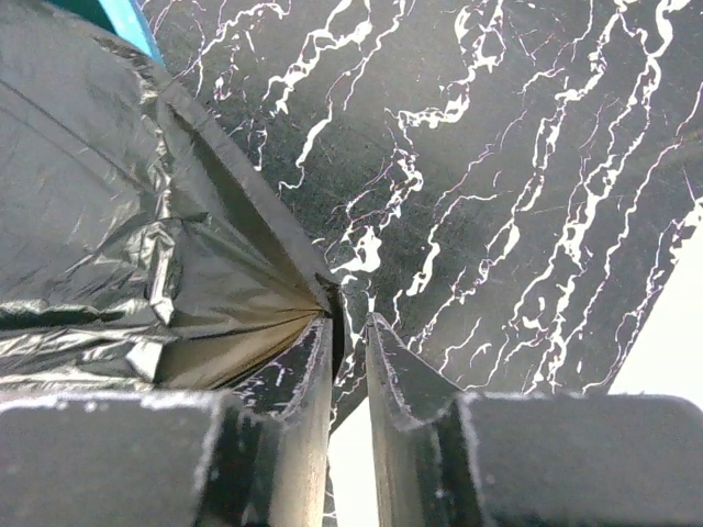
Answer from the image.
The estimated depth of the spot at pixel (x=124, y=495) from the camera is 3.0 cm.
The depth of the spot at pixel (x=278, y=101) is 37.4 cm.
The distance from the camera to the spot at pixel (x=476, y=321) is 38.9 cm.
The depth of the spot at pixel (x=180, y=34) exceeds that of the spot at pixel (x=300, y=355) by 26.5 cm.
As far as I can tell, the spot at pixel (x=521, y=43) is 38.0 cm from the camera.
The picture puts the spot at pixel (x=528, y=171) at a depth of 38.5 cm.
